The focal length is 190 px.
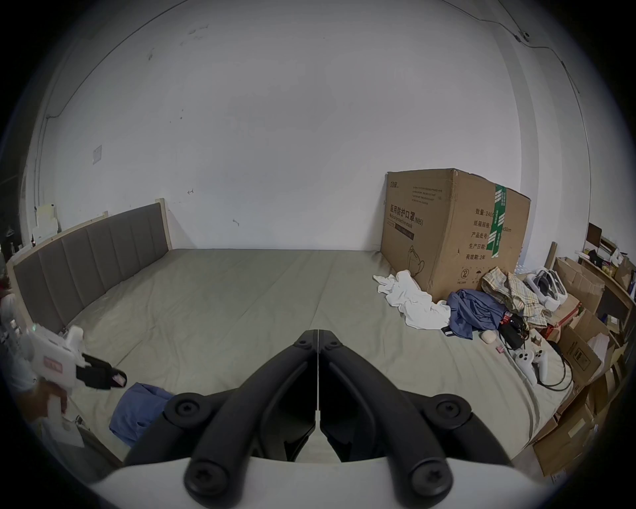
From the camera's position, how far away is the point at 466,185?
1.479 feet

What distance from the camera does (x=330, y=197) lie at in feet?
3.510

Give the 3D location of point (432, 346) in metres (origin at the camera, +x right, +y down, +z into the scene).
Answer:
(0.329, 0.261, 0.435)

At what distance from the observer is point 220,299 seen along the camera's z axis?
0.626m

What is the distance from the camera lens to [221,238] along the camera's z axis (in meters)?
1.151

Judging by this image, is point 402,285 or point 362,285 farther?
point 362,285

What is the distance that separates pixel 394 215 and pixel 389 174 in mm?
261

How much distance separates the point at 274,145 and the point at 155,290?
975 millimetres

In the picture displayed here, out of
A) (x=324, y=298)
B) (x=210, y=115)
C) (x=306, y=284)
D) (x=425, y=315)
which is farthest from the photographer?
(x=210, y=115)

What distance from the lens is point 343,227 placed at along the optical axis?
3.736 ft

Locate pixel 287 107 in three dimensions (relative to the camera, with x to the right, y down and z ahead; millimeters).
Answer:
(-178, -854, 865)

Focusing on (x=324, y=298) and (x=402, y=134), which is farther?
(x=402, y=134)

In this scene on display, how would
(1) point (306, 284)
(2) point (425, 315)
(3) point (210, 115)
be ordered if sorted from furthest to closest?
(3) point (210, 115)
(1) point (306, 284)
(2) point (425, 315)

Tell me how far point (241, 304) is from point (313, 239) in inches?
25.96

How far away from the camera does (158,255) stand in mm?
993

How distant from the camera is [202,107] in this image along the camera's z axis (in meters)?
0.819

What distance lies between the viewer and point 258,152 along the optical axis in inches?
37.98

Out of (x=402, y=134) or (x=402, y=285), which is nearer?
(x=402, y=285)

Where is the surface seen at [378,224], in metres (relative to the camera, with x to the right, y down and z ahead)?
(0.381, -0.191, 1.135)

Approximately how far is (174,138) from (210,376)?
4.653 feet

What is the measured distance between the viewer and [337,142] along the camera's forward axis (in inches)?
37.41

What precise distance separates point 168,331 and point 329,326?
506mm

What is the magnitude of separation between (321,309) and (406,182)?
68.2 centimetres
